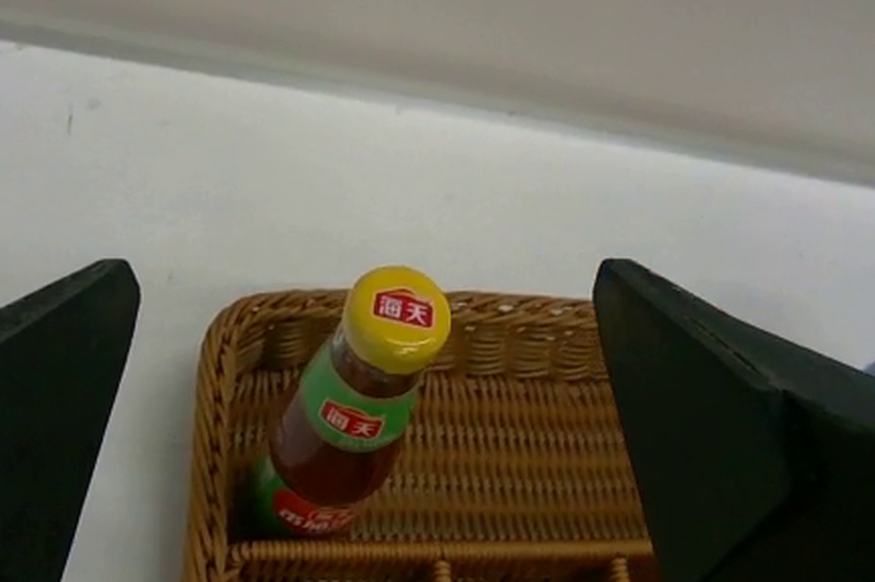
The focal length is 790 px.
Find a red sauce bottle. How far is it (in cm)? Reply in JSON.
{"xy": [336, 427], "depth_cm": 26.9}
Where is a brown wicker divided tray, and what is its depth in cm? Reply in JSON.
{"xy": [498, 548], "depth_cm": 33.8}
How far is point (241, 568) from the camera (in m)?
0.322
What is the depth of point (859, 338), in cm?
55.2
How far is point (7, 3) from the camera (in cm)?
56.2
